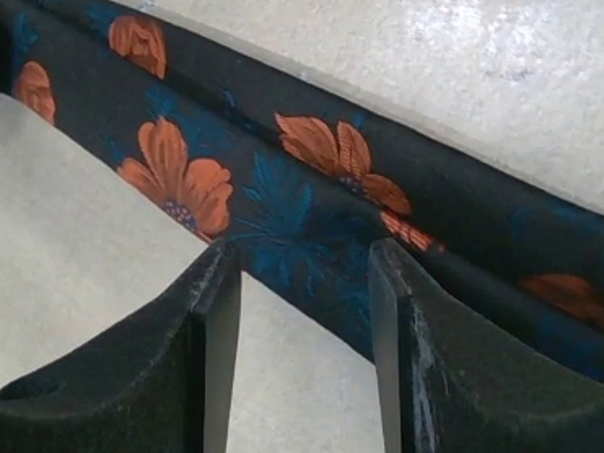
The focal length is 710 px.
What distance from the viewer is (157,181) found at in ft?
0.616

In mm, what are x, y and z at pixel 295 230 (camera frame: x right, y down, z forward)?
(-2, 1, 164)

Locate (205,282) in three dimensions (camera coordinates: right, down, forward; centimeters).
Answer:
(-1.6, 0.9, 11.5)

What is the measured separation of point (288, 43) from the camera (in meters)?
0.170

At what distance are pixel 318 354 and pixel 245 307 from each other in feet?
0.083

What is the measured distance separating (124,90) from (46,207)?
0.069m

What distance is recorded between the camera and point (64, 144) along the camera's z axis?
0.745 ft

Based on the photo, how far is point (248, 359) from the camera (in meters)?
0.194

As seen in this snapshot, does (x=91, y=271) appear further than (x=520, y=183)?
Yes

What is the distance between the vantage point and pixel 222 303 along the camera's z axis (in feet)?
0.367

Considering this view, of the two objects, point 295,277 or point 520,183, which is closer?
point 520,183

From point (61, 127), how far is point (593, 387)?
0.174 meters

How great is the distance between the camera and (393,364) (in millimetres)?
106

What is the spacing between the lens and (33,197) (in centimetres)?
24.1

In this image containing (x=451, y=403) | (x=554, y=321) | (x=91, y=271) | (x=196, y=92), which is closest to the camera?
(x=451, y=403)

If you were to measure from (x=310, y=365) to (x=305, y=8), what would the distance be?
8.8 cm

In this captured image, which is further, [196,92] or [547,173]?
[196,92]

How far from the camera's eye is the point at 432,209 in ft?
0.489

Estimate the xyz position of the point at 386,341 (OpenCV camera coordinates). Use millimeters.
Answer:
(14, 19, 116)

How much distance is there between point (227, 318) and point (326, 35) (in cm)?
7.7

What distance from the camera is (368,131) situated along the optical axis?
0.155 meters

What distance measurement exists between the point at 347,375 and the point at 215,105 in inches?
2.94

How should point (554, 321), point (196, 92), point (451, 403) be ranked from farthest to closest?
1. point (196, 92)
2. point (554, 321)
3. point (451, 403)
